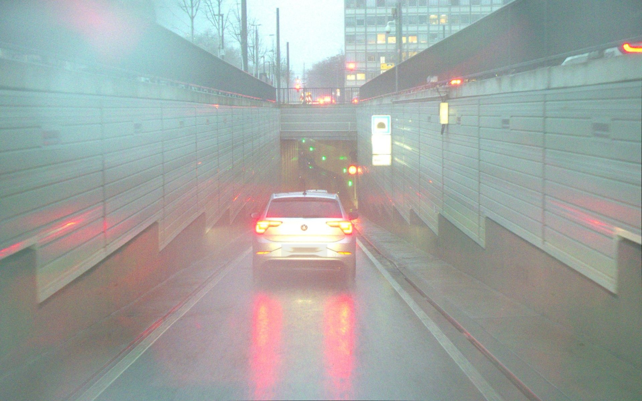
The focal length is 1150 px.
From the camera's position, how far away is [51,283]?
31.9 ft

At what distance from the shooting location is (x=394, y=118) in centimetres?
3716

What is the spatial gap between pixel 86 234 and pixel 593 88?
503 cm

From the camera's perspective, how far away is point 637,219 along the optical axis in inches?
363

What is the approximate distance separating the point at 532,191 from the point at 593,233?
299cm

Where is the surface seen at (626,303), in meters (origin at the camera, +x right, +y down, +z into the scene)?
(2.58, 0.89, 9.62)

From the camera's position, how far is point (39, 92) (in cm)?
940

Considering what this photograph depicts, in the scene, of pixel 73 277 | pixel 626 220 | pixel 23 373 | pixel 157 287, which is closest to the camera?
pixel 23 373

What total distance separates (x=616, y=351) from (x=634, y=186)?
1578 mm

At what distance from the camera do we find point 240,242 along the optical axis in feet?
58.0

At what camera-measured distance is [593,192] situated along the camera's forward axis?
10.7 metres

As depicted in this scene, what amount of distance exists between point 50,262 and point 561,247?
212 inches

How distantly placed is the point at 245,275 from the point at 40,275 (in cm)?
861

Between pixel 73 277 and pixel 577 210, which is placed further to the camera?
pixel 577 210

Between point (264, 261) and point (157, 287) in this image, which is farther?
point (264, 261)

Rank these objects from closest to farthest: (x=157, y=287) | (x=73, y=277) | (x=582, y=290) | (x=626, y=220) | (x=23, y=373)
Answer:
1. (x=23, y=373)
2. (x=626, y=220)
3. (x=73, y=277)
4. (x=582, y=290)
5. (x=157, y=287)

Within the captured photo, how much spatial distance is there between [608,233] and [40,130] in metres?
5.01

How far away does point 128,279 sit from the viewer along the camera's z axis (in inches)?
525

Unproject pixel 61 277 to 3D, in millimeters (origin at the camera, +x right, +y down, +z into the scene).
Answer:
(-2261, 708, 10074)

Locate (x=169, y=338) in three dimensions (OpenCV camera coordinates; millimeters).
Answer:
(-1406, 1332, 10792)

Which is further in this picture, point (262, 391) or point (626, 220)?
point (262, 391)

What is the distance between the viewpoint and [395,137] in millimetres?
37201

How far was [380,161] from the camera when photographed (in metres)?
37.3
